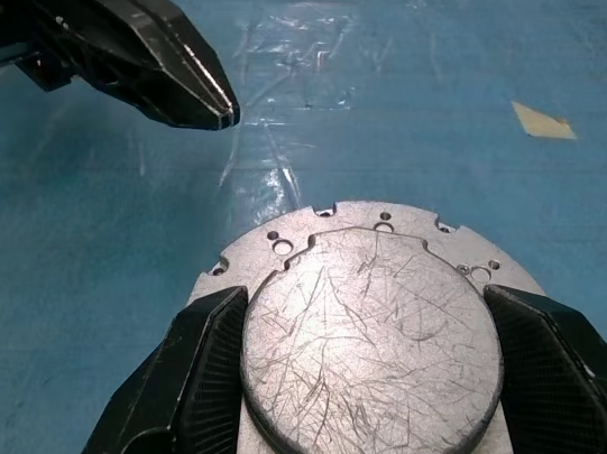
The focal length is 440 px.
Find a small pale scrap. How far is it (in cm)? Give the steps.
Location: (541, 126)
Opposite edges: (517, 116), (575, 137)
Span in pixels = sqrt((575 - 517)^2 + (137 - 116)^2) = 62 px
True span ≈ 2.9 cm
Depth = focal length * true span / span in pixels = 440 * 2.9 / 62 = 20.6 cm
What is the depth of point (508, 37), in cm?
27.2
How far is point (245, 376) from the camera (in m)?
0.080
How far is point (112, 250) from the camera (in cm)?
16.2
